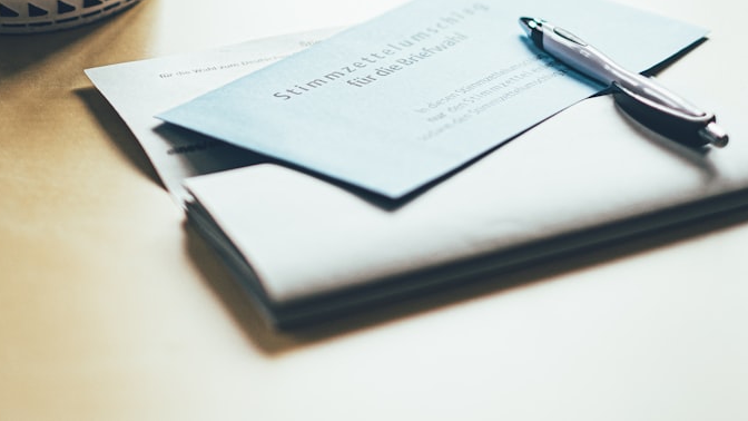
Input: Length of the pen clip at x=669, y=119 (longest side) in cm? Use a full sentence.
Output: In the real world, the longest dimension of the pen clip at x=669, y=119 is about 4.9 centimeters.
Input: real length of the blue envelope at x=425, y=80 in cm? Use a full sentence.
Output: Measured along its longest side, the blue envelope at x=425, y=80 is about 23.3 centimeters.
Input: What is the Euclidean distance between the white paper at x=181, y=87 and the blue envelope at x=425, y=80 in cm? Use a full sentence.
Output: The 3D distance between the white paper at x=181, y=87 and the blue envelope at x=425, y=80 comes to 10.5 centimeters.
